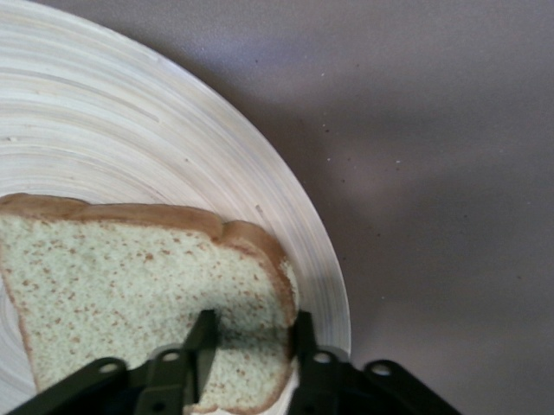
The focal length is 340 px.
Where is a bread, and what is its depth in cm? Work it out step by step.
Pixel: (106, 280)
Opposite edges: (9, 294), (294, 317)
Apparent span = √((294 - 9)² + (317 - 294)²) = 286 px
True span ≈ 13.2 cm
Depth = focal length × true span / apparent span = 340 × 13.2 / 286 = 15.7 cm
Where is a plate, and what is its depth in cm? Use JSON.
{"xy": [106, 123], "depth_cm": 13.5}
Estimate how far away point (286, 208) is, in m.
0.14
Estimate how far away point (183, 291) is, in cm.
14.4
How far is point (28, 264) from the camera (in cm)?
14.8
